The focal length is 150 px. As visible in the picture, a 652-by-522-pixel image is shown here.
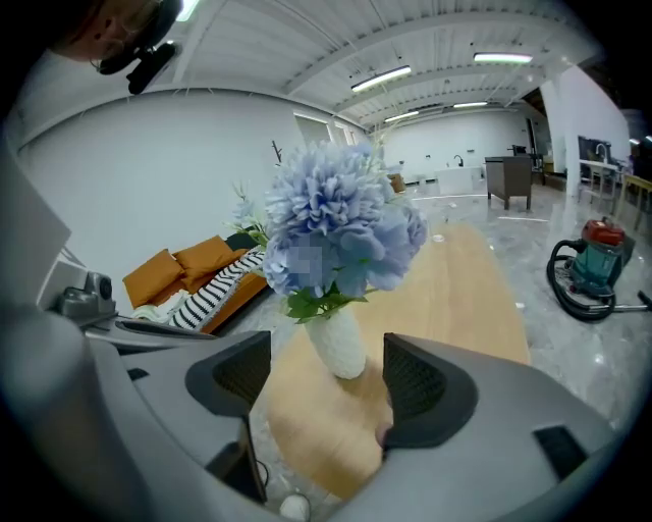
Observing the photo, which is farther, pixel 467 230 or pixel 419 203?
pixel 419 203

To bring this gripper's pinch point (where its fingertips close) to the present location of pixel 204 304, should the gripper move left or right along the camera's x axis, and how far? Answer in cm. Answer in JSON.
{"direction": "left", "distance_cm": 89.4}

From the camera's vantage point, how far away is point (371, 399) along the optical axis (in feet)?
0.64

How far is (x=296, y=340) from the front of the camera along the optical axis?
361mm

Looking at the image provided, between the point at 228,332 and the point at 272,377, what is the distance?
120.2 cm

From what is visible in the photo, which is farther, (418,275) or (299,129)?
(299,129)

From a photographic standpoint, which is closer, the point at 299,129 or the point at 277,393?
the point at 277,393

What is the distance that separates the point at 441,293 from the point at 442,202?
3111 millimetres

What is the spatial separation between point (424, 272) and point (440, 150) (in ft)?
20.76

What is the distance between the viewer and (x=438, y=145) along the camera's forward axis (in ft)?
12.65

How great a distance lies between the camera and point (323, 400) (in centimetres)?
21.7

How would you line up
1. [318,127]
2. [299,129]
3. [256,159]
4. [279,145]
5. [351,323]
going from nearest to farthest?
1. [351,323]
2. [256,159]
3. [279,145]
4. [299,129]
5. [318,127]

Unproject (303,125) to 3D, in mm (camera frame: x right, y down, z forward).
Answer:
(-463, -2850, 2683)

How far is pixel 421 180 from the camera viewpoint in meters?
4.88

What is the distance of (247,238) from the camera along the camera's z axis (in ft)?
5.81

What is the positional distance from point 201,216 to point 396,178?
17.638 feet

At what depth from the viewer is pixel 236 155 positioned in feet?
5.50

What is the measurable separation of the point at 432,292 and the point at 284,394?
412mm

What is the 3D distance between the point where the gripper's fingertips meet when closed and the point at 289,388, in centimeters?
25.9

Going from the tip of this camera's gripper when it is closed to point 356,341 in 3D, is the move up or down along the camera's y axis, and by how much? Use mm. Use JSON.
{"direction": "down", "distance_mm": 67}

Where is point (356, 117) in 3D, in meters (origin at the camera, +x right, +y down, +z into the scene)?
(1.050, -4.736, 4.047)

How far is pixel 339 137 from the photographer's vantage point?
12.168ft

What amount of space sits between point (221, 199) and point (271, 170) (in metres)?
0.94

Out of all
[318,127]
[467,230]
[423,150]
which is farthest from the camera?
[423,150]

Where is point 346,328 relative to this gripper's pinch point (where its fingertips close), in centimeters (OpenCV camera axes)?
(3.6, 3.9, 8.4)

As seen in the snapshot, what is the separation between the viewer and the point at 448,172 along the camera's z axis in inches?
102.27

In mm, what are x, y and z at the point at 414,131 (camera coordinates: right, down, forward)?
(3190, -4569, 4099)
